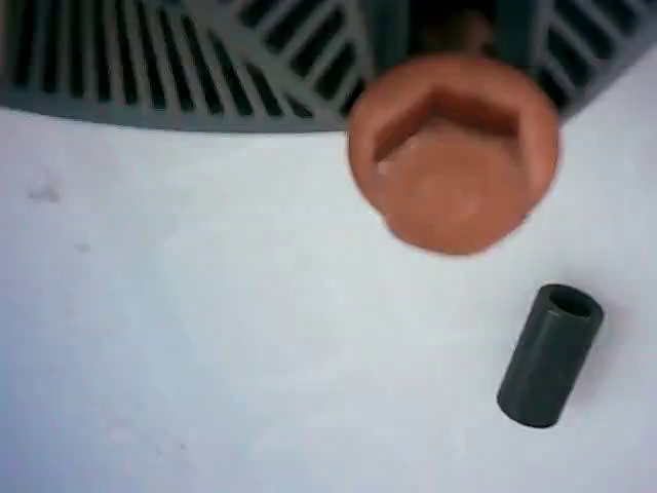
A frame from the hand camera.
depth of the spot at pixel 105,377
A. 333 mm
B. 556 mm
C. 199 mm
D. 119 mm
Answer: C
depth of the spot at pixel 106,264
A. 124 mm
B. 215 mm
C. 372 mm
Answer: B
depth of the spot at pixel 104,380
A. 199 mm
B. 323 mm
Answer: A
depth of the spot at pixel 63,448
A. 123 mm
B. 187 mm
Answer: B
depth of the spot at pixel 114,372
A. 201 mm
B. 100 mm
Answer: A
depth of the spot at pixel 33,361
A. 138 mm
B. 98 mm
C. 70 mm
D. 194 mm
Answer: D
